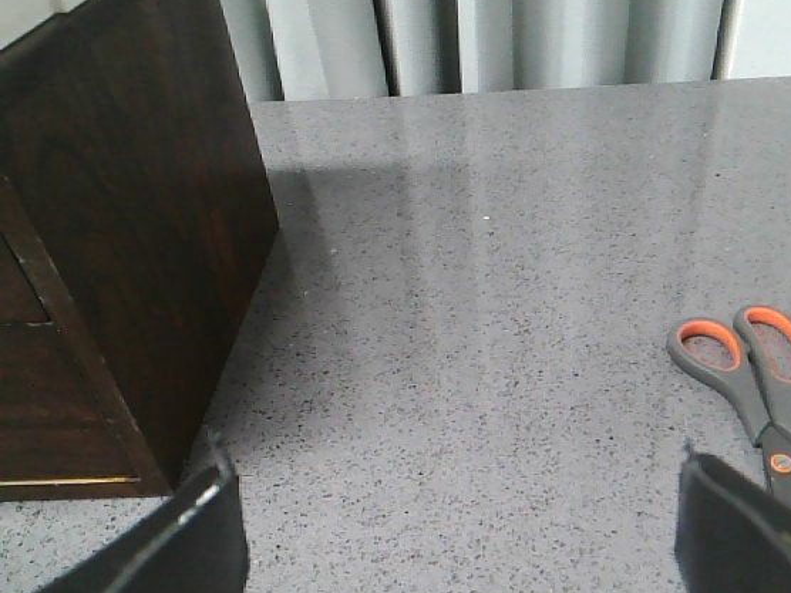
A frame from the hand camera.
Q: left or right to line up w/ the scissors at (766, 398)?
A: I'm going with right.
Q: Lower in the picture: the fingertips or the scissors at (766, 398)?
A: The fingertips are lower in the picture.
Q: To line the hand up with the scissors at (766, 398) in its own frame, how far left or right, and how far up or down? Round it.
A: It's 16 cm right and 10 cm down.
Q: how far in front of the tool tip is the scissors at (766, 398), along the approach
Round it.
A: 23 cm ahead.
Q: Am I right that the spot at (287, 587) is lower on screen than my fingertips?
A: Yes.
